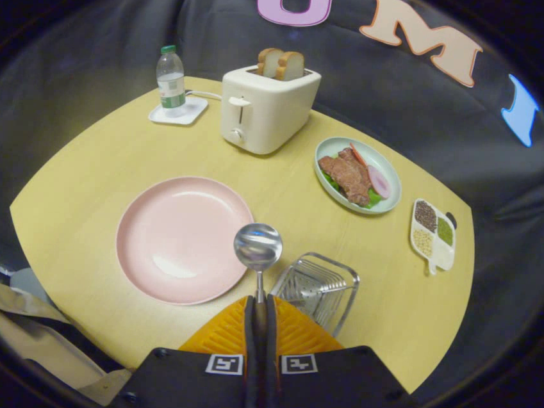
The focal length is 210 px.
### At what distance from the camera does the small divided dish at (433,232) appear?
Around 13.8 inches.

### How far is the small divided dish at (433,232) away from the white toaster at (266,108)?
Around 17.1 inches.

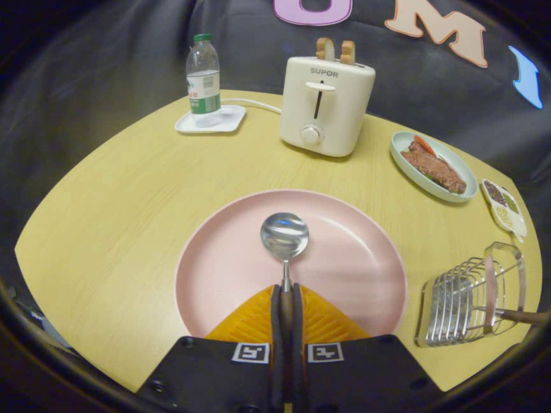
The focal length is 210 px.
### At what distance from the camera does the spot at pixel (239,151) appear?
Around 13.0 inches.

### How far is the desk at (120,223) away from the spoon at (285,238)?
Around 8.9 inches.

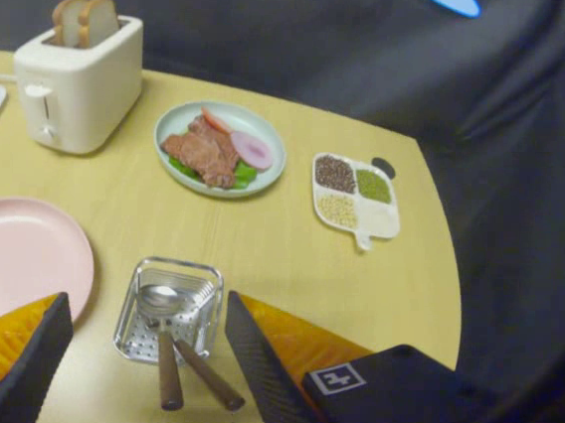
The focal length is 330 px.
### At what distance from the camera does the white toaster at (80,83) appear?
Around 11.7 inches.

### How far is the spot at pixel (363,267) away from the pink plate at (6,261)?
Around 18.4 inches.

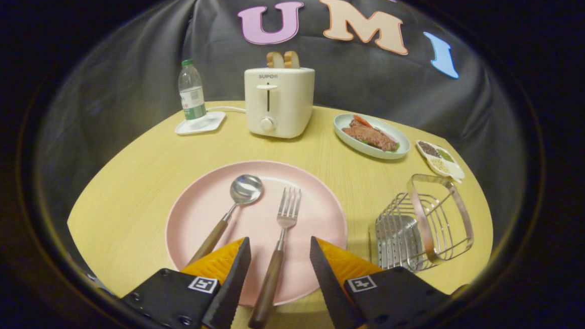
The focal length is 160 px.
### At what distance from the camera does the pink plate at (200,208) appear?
Around 7.4 inches.

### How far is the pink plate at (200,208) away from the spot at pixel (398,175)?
Around 13.9 inches.

